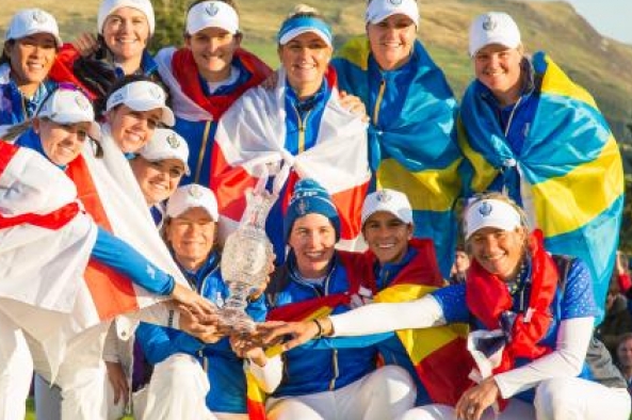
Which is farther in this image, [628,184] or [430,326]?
[628,184]

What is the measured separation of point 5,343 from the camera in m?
7.35

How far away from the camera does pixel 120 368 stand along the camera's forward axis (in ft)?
26.6

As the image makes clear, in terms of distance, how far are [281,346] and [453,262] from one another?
88.3 inches

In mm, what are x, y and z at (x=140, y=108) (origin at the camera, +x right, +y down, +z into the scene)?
(-882, -511, 7928)

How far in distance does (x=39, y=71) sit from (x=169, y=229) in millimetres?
1175

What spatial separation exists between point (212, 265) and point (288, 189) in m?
0.96

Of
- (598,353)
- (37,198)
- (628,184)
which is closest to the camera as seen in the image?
(37,198)

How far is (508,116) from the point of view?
29.2ft

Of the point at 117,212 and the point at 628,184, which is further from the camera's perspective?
the point at 628,184

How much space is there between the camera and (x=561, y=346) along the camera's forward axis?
306 inches

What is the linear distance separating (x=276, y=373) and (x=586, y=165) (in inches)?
86.5

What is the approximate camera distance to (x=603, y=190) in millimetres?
8864

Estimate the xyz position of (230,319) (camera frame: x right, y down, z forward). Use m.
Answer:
(-0.42, 0.54, 7.74)

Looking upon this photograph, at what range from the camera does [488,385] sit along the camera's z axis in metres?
7.66

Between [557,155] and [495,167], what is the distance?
0.35 metres

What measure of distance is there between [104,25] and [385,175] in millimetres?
1867

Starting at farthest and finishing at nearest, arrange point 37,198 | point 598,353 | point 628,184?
1. point 628,184
2. point 598,353
3. point 37,198

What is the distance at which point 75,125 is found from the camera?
7.39 metres

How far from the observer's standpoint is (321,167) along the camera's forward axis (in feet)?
29.9

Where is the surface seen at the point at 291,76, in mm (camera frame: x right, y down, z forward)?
(-141, -765, 9070)

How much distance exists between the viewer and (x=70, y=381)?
24.9ft
